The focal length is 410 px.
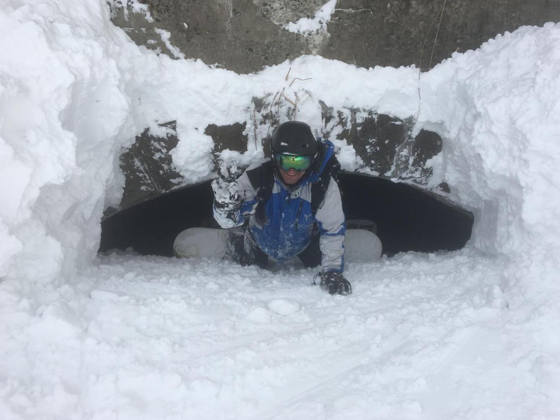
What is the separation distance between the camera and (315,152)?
313 centimetres

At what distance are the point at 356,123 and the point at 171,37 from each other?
66.7 inches

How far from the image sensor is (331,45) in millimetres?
3431

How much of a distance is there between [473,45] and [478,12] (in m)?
0.24

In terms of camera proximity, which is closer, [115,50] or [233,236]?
[115,50]

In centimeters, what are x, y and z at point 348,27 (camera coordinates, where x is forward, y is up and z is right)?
(337, 150, 56)

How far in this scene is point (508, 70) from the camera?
3.14 m

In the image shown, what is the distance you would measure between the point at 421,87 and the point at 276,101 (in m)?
1.25

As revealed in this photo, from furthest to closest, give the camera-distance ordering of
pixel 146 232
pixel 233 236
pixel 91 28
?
pixel 146 232
pixel 233 236
pixel 91 28

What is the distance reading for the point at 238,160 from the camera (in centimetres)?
366

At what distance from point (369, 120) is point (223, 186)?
4.67 ft

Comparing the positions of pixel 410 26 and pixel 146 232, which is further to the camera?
pixel 146 232

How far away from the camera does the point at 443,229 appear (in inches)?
228

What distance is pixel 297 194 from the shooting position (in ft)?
11.6

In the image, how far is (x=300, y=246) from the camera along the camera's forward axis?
13.5 feet

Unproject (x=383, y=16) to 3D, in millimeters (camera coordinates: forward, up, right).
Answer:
(3326, 1570, 840)

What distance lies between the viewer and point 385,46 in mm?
3437

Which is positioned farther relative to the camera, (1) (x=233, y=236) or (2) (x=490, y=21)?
(1) (x=233, y=236)

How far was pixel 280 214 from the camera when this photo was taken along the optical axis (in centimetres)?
373

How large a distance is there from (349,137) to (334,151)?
7.1 inches

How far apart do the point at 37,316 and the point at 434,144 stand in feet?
11.0

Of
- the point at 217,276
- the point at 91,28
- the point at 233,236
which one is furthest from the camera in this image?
the point at 233,236

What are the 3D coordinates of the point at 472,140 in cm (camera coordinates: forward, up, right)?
(323, 55, 152)
